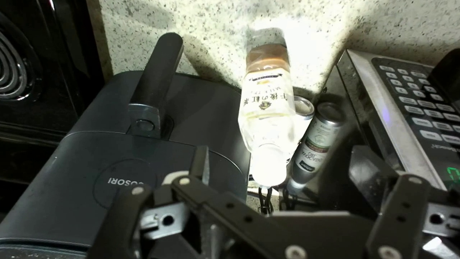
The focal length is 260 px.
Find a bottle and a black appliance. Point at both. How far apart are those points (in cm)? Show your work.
Bottle: pixel (267, 108), depth ≈ 26.5 cm
Black appliance: pixel (160, 112), depth ≈ 28.4 cm
Gap across the image ≈ 11.3 cm
Depth gap = 28.4 - 26.5 = 1.9 cm
Straight-line distance = √(gap across the image² + depth gap²) = √(11.3² + 1.9²) = 11.5 cm
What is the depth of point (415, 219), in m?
0.085
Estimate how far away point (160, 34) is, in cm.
38.2
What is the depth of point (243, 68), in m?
0.406
